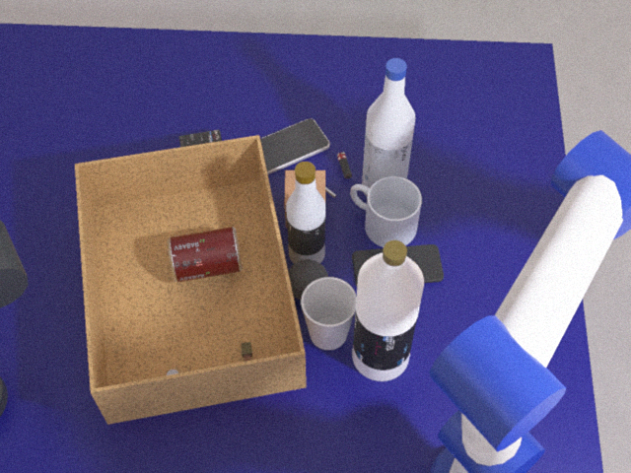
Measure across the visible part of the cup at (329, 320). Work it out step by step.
Physical span ≈ 11.5 cm
Edges: (329, 277), (329, 349)
Span in the image = 349 - 277 = 72 px
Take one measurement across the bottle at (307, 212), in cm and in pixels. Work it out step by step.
Physical span ≈ 5.7 cm
Edges: (287, 212), (324, 212)
Span in the image = 324 - 287 = 37 px
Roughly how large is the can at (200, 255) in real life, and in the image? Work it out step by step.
Physical span ≈ 10.9 cm
Edges: (169, 260), (238, 249)
Span in the image = √((238 - 169)² + (260 - 249)²) = 70 px
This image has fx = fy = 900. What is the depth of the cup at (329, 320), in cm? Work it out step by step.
Distance from the camera = focal length · physical span / span in the image = 900 · 11.5 / 72 = 143.8 cm
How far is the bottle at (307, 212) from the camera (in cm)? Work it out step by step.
Distance from the camera = focal length · physical span / span in the image = 900 · 5.7 / 37 = 138.6 cm
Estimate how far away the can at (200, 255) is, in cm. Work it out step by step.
Distance from the camera = focal length · physical span / span in the image = 900 · 10.9 / 70 = 140.1 cm
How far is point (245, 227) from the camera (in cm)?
152.6
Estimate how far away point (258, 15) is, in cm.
283.0
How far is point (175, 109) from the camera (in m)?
1.67
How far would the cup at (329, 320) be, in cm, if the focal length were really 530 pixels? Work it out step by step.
Distance from the camera = focal length · physical span / span in the image = 530 · 11.5 / 72 = 84.7 cm
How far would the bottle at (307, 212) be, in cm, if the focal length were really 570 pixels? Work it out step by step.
Distance from the camera = focal length · physical span / span in the image = 570 · 5.7 / 37 = 87.8 cm
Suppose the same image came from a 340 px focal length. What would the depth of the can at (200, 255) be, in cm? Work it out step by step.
Distance from the camera = focal length · physical span / span in the image = 340 · 10.9 / 70 = 52.9 cm
